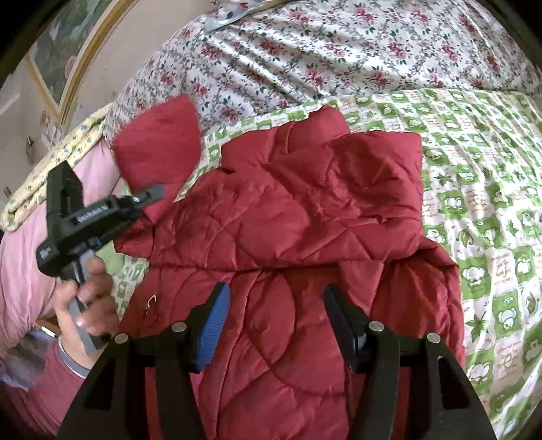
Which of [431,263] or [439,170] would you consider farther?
[439,170]

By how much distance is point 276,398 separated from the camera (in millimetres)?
133

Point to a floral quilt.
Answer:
(339,50)

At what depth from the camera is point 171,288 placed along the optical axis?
0.278m

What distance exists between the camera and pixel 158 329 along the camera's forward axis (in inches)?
9.49

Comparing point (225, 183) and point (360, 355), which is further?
point (225, 183)

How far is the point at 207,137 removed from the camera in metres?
0.514

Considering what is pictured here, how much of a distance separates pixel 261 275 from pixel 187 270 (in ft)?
0.400

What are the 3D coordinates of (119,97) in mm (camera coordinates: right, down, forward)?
(-546, -471, 461)

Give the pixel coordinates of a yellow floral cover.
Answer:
(50, 162)

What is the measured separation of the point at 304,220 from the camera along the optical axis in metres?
0.225

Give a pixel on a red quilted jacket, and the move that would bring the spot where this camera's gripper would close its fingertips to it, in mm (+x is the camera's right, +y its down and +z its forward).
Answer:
[304, 216], offset (32, -53, 99)

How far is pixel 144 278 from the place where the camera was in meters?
0.334

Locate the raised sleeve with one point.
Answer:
(159, 149)

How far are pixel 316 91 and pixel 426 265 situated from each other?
1.403ft

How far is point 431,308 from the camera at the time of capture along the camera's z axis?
0.114 meters

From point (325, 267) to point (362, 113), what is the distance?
1.110ft

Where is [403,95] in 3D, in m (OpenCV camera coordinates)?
(0.271, -0.288, 0.306)

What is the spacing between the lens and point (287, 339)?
16.9 cm

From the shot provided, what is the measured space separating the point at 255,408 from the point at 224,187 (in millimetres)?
278

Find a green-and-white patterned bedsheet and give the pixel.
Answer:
(481, 189)

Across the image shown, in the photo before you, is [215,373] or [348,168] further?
[348,168]

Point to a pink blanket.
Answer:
[23,257]
